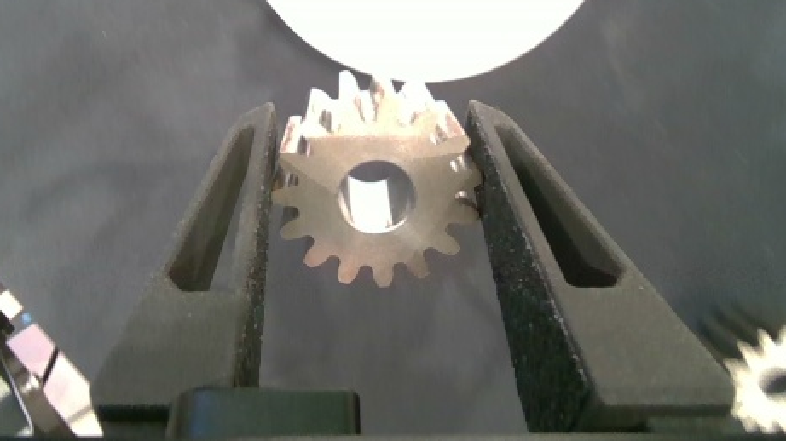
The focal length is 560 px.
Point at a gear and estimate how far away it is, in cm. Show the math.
Location: (353, 191)
Endpoints: (282, 168), (471, 196)
Size in pixels = sqrt((471 - 282)^2 + (196 - 168)^2) = 191 px
Physical size: about 3.9 cm
Distance = focal length * physical size / size in pixels = 560 * 3.9 / 191 = 11.4 cm
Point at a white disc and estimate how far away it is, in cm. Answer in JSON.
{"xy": [418, 16], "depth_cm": 20.4}
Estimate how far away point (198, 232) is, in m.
0.087
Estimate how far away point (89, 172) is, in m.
0.230
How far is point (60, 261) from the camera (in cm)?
23.9
